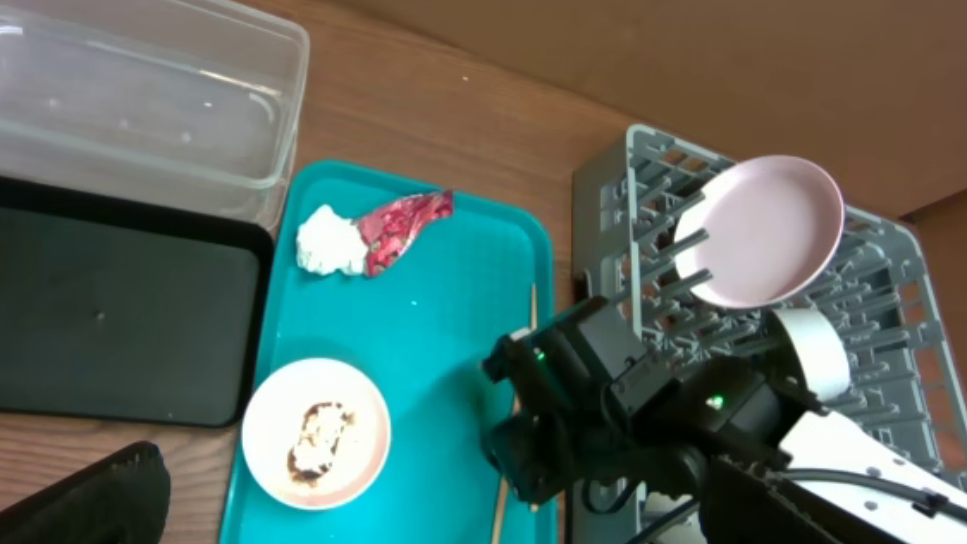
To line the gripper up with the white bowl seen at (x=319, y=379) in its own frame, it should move 103 mm left and 224 mm down.
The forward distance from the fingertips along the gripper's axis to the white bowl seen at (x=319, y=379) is 328 mm.
